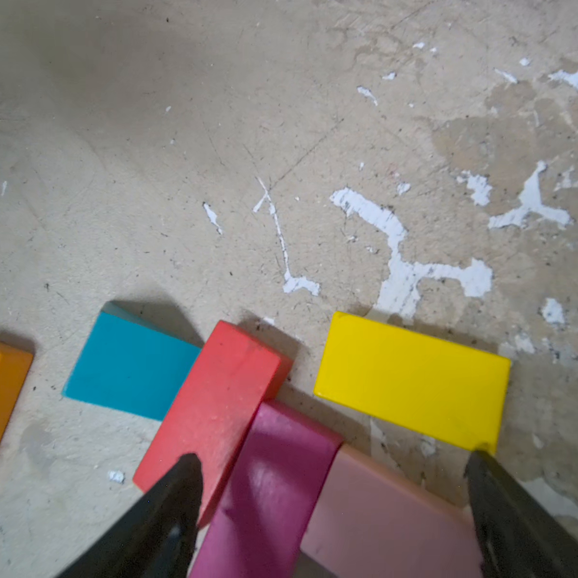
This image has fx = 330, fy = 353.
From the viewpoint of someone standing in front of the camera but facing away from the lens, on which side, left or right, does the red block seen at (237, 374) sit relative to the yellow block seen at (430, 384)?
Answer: left
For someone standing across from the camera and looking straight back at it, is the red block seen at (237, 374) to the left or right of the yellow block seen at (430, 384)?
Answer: right
